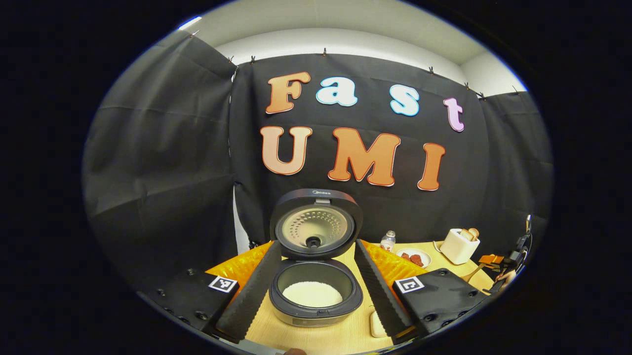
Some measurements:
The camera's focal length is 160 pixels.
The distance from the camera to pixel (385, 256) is 10.7 cm.
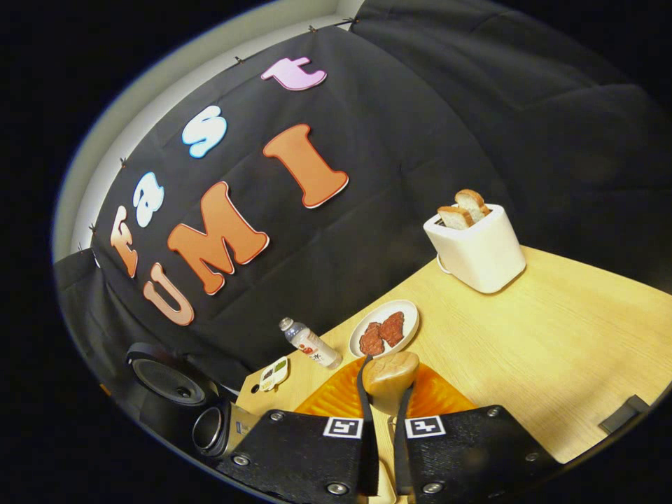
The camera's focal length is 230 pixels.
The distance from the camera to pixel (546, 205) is 48.2 cm.
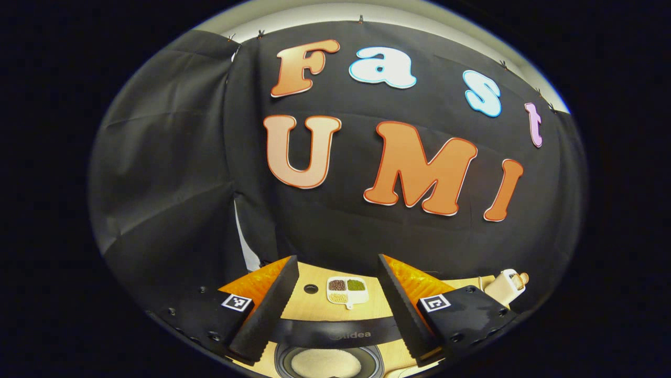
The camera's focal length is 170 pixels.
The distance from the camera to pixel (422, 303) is 6.2 cm.
